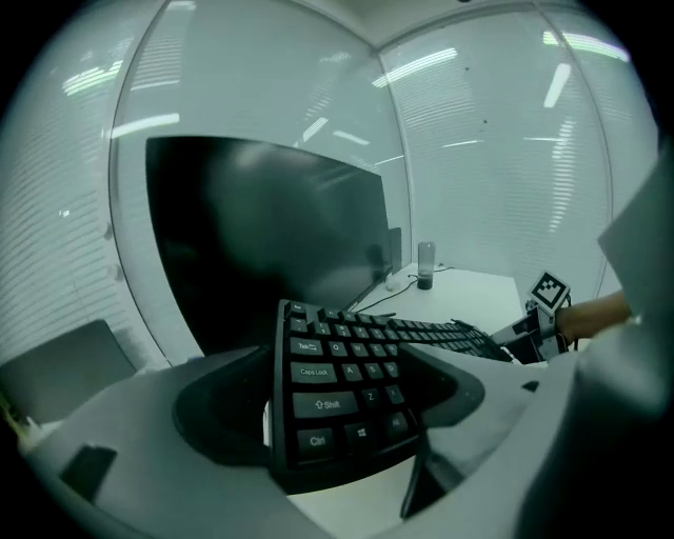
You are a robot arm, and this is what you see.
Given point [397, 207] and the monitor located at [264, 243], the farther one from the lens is point [397, 207].
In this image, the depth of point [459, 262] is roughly 81.1 cm.
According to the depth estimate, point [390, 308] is 54.8 cm from the camera.
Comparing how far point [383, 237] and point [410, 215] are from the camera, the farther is point [410, 215].
